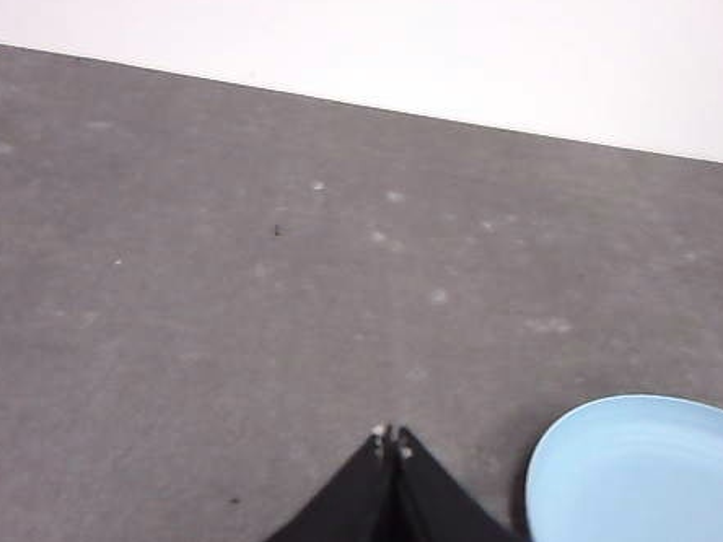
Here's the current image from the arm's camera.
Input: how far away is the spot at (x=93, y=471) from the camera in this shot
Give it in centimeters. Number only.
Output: 34.1
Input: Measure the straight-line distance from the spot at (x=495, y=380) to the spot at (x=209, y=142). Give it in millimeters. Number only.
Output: 345
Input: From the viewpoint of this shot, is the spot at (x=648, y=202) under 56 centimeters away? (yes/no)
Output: no
